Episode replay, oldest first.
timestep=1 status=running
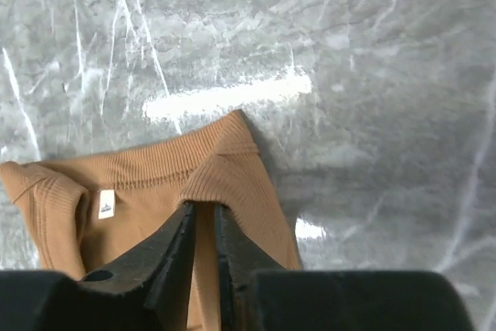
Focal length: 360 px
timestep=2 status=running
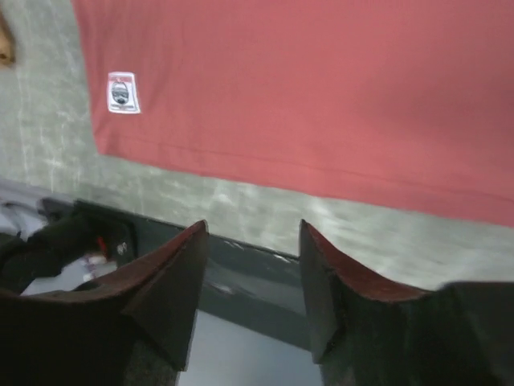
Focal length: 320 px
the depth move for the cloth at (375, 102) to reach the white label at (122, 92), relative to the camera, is farther
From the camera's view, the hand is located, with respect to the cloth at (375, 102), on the left.
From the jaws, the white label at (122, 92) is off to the left as seen in the photo.
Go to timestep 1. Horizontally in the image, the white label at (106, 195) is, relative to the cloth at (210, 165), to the left.
